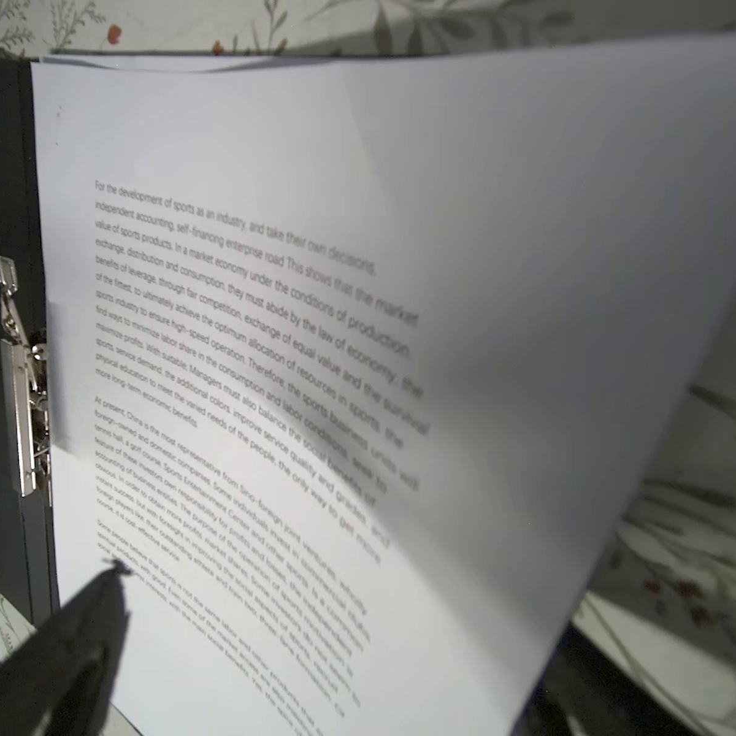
Query: How much should the hand move in the plane perpendicular to the gripper's axis to point right at the metal spine clip at [21, 356]?
a: left 4.6 in; up 0.5 in
b: right 4.6 in; up 0.5 in
Result: a
Query: What is the projected distance from the fingertips to the metal spine clip at [21, 356] along the approach direction?
a: 3.6 in
b: 6.9 in
Result: a
